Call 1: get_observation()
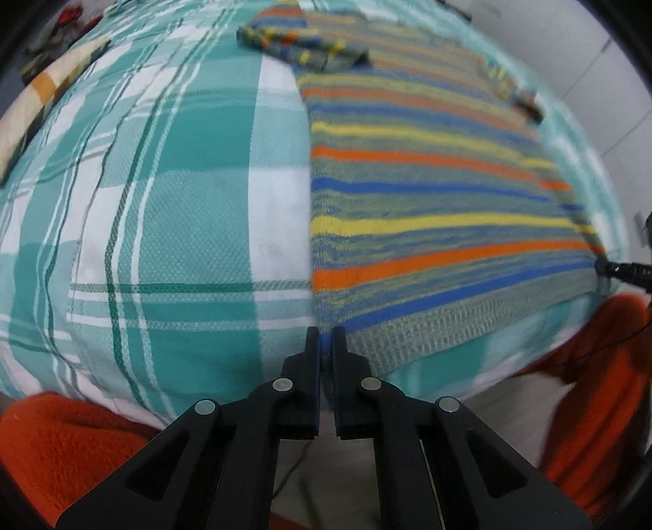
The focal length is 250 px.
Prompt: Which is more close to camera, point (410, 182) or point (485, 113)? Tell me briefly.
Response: Point (410, 182) is closer.

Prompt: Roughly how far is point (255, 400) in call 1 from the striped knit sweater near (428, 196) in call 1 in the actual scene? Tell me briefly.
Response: I get 14.9 cm.

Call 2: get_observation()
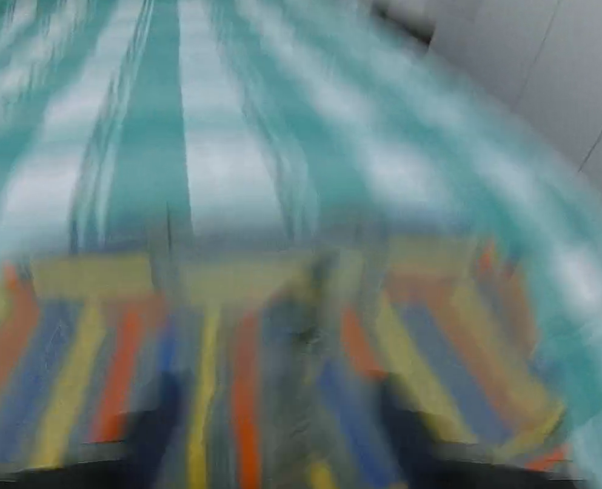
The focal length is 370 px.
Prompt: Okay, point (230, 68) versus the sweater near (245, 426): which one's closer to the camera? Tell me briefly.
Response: The sweater near (245, 426) is nearer the lens.

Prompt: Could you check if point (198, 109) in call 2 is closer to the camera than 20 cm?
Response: no

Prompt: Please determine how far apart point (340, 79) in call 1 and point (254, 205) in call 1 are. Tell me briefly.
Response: Roughly 15.4 cm in a straight line.

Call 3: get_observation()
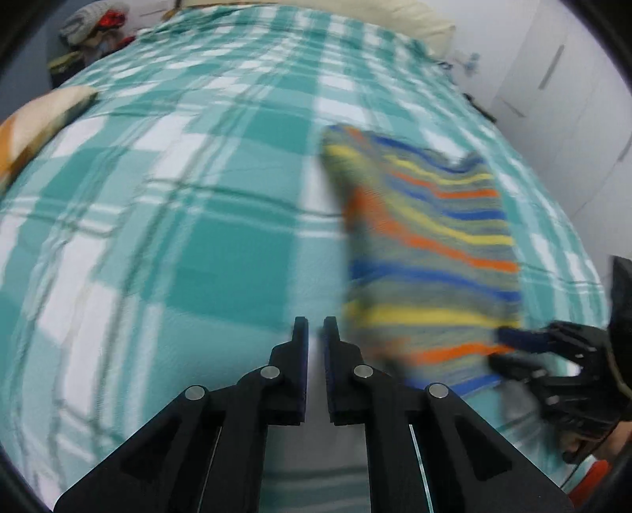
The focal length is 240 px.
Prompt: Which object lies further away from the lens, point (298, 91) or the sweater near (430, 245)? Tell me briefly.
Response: Point (298, 91) is more distant.

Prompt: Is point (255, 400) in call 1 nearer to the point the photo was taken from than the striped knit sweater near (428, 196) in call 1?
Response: yes

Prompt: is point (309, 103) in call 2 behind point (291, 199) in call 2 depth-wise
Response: yes

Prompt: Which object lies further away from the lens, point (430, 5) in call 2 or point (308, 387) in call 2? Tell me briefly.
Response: Point (430, 5) in call 2 is further away.

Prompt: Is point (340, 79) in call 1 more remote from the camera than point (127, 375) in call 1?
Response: yes

